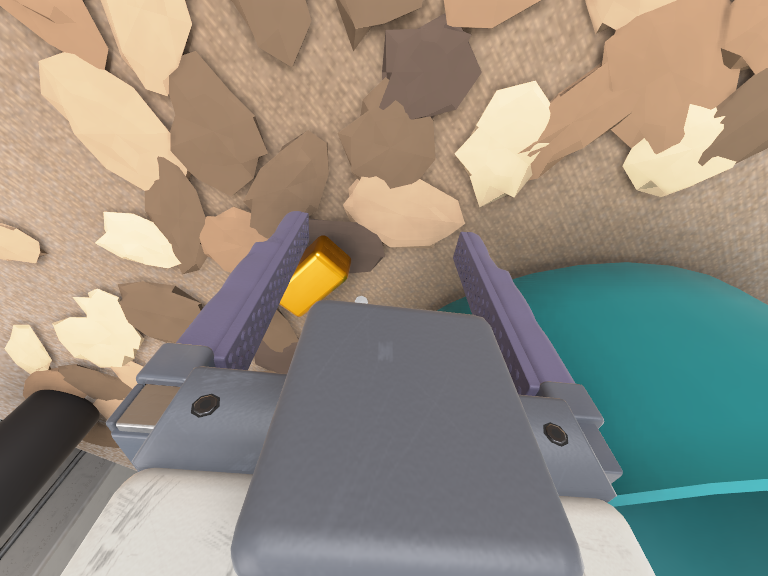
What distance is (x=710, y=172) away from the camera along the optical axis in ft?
0.524

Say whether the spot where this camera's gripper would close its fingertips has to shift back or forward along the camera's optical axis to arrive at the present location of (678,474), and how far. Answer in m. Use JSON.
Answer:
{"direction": "back", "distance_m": 0.083}

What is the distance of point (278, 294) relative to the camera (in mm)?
120

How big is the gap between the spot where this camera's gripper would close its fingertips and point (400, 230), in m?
0.019

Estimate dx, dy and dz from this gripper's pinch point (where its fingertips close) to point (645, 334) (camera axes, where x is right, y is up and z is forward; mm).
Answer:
(114, -49, -35)

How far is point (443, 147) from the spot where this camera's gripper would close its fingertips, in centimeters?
5.5

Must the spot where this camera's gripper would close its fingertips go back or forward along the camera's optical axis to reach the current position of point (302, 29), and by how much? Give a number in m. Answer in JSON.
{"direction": "back", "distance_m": 0.037}

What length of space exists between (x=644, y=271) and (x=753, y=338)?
0.183ft

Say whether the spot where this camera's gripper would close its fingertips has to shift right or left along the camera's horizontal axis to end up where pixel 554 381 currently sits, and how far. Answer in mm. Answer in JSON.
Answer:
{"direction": "right", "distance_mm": 47}

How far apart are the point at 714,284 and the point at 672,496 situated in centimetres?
15.3

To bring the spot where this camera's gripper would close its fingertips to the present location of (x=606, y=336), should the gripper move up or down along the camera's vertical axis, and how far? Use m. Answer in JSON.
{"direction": "down", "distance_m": 0.050}

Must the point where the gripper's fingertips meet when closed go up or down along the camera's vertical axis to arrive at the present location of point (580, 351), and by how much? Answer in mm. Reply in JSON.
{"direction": "down", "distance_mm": 56}

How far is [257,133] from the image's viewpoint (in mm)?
152

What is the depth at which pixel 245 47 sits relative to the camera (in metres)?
0.135

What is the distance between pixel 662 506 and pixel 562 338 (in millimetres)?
333

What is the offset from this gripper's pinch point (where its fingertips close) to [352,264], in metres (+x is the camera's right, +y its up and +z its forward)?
(-0.020, -0.013, 0.030)

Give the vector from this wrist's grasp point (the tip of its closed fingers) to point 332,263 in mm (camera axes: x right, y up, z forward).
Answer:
(-29, -15, 5)

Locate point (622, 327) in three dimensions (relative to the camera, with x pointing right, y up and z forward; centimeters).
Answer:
(10.8, -1.8, 13.7)

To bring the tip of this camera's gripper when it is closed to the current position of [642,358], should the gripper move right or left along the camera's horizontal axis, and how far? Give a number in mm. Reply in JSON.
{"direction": "right", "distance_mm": 105}

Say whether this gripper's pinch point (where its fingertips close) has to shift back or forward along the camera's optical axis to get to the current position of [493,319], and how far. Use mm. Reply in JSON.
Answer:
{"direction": "back", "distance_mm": 57}
